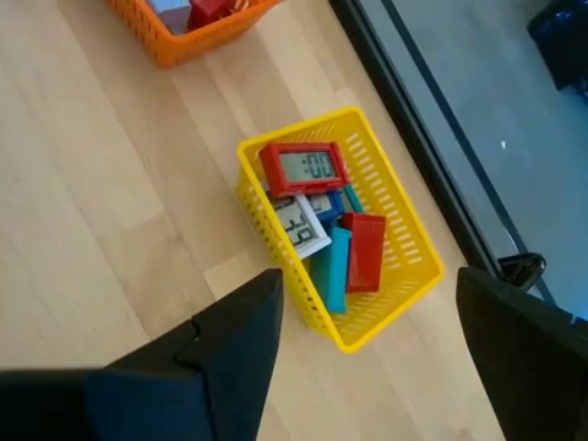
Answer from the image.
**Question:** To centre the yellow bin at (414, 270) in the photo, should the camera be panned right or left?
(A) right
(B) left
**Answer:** (A)

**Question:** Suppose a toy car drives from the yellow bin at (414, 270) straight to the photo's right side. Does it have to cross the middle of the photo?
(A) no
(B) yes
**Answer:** (A)

